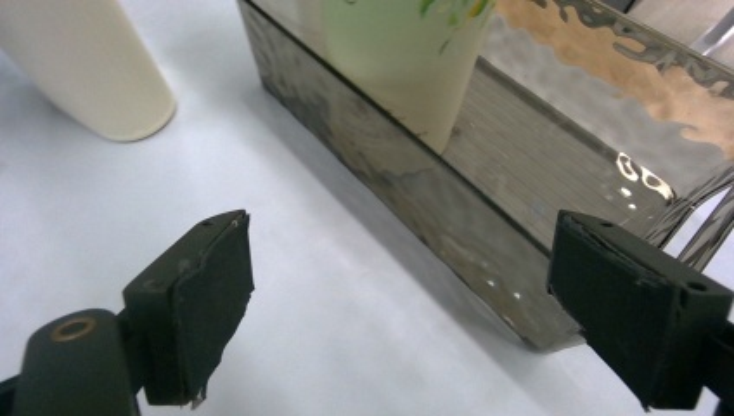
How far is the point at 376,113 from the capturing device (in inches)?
6.70

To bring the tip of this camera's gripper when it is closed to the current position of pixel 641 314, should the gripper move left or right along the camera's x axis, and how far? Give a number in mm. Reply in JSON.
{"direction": "right", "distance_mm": 41}

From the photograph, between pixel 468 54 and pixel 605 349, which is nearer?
pixel 605 349

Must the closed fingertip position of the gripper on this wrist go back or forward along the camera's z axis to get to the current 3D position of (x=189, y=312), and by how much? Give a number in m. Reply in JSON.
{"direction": "back", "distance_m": 0.046}

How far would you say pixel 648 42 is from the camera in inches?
8.03

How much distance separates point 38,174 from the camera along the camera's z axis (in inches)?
9.36

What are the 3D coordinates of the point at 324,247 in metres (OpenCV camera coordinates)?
(-0.024, 0.023, 0.218)

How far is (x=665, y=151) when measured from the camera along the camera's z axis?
230 millimetres

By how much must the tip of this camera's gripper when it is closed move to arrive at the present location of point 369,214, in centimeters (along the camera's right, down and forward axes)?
(-0.7, -0.3, 11.7)

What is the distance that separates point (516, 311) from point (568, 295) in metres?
0.100

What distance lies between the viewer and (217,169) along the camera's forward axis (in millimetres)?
242

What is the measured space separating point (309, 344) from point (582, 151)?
0.707ft

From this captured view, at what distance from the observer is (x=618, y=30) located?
212 mm

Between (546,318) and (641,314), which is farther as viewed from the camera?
(546,318)

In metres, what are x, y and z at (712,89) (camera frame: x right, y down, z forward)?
(0.180, -0.061, 0.195)

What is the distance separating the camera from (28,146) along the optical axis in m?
0.248

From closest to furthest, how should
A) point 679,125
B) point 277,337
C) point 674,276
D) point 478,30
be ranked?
point 674,276
point 478,30
point 277,337
point 679,125

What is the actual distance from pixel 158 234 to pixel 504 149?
0.225 meters

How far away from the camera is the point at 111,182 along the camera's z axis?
0.236m

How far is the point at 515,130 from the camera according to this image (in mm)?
262

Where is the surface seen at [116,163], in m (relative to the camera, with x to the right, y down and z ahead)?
(-0.162, -0.028, 0.243)

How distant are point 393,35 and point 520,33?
0.517ft

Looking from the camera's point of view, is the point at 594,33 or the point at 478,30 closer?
the point at 478,30

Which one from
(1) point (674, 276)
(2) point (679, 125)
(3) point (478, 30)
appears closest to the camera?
(1) point (674, 276)

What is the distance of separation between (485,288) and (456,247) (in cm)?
2.7

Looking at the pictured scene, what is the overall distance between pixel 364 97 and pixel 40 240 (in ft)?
0.674

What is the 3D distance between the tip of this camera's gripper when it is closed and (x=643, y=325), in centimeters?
6.3
